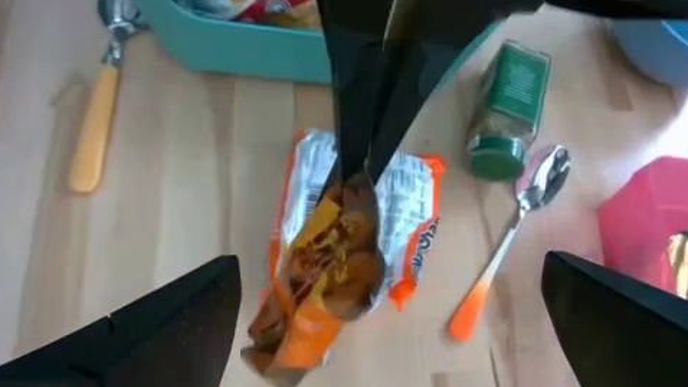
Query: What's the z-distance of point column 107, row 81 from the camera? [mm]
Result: 347 mm.
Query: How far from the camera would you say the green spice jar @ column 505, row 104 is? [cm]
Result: 34.4 cm.
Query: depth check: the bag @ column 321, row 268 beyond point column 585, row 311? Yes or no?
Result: Yes.
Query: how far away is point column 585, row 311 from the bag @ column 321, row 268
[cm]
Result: 8.1 cm.
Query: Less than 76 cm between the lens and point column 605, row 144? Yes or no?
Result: Yes.
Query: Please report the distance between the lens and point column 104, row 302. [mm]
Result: 296 mm.
